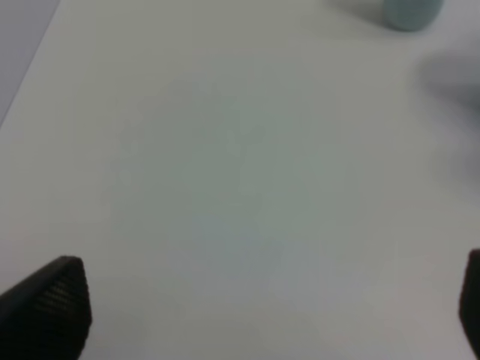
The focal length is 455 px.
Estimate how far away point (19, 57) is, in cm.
50.6
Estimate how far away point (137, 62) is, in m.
0.511
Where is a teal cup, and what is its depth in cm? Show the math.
Location: (408, 13)
Endpoints: (382, 15), (436, 15)
Span in pixels = 436 - 382 = 54 px
Real span: about 5.8 cm
Distance from the camera = focal length * real span / span in pixels = 455 * 5.8 / 54 = 48.9 cm
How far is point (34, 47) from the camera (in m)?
0.535
